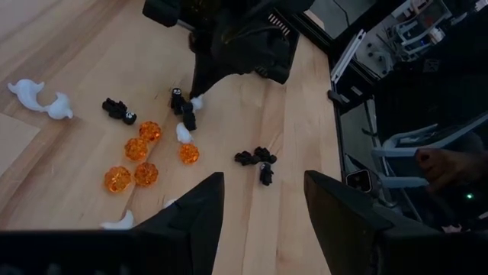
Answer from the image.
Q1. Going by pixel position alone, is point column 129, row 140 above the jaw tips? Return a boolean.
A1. True.

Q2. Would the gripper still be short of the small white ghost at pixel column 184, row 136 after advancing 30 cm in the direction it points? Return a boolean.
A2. false

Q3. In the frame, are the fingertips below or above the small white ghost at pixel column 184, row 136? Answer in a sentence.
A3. The fingertips appear below the small white ghost at pixel column 184, row 136 in the frame.

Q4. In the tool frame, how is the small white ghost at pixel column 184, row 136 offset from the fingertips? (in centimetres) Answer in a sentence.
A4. It's 8.3 cm to the left, 3.9 cm down and 17.7 cm forward.

